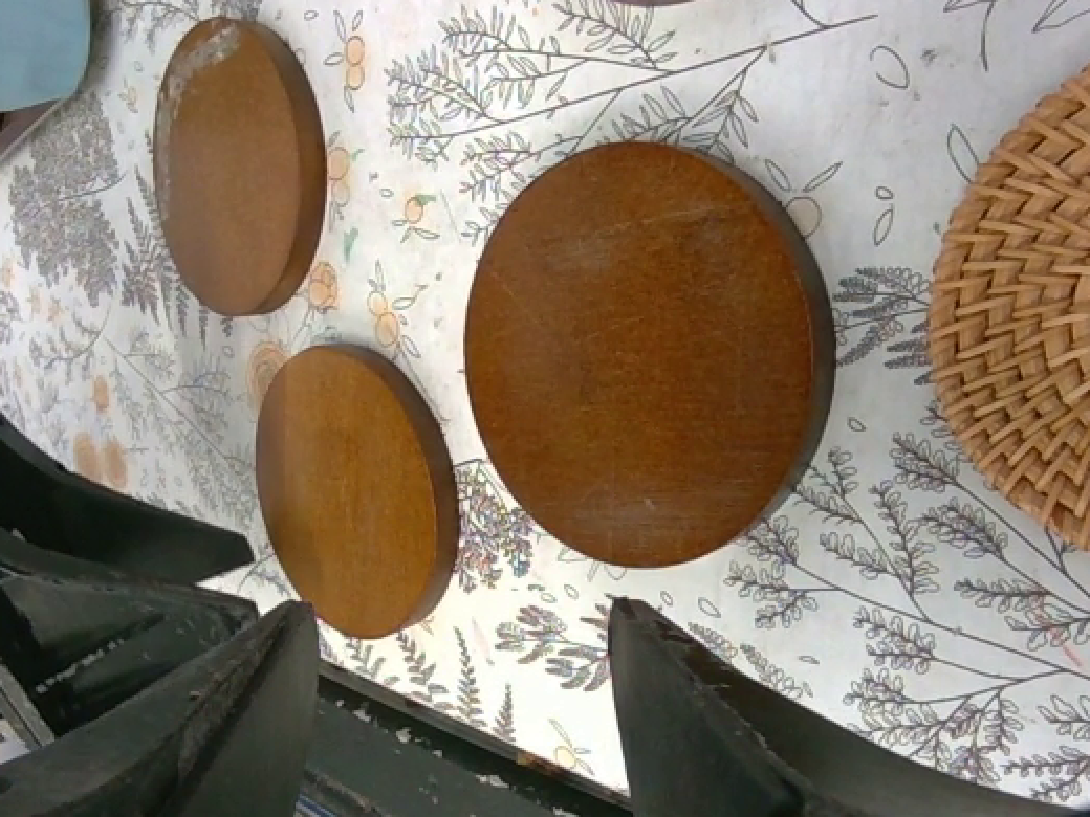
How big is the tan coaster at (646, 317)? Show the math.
Actual size ≈ 10.6 cm
Opposite edges: (648, 145), (648, 566)
Size in the image = 566 − 145 = 421 px
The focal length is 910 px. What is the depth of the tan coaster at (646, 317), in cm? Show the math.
Distance from the camera = focal length × actual size ÷ size in the image = 910 × 10.6 ÷ 421 = 22.9 cm
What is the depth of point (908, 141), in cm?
18.5
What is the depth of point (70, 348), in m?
0.517
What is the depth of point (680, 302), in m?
0.218
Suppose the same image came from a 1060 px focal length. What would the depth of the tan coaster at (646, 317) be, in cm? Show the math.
Distance from the camera = focal length × actual size ÷ size in the image = 1060 × 10.6 ÷ 421 = 26.7 cm
